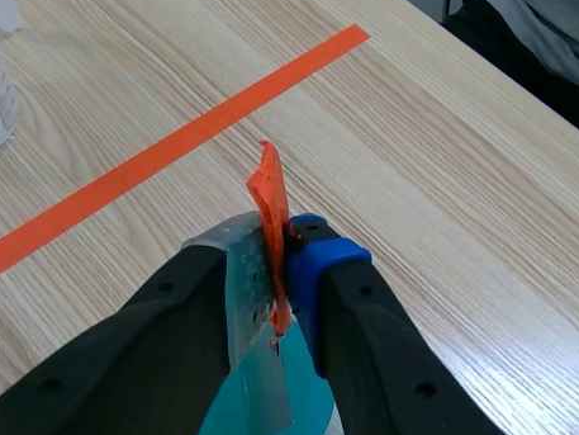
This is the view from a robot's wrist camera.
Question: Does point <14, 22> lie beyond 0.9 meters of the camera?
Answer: no

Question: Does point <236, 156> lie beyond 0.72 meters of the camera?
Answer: no

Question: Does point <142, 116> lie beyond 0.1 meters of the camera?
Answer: yes

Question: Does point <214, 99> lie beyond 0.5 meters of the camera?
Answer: no

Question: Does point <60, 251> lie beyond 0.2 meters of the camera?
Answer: yes

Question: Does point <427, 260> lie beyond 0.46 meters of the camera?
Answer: no

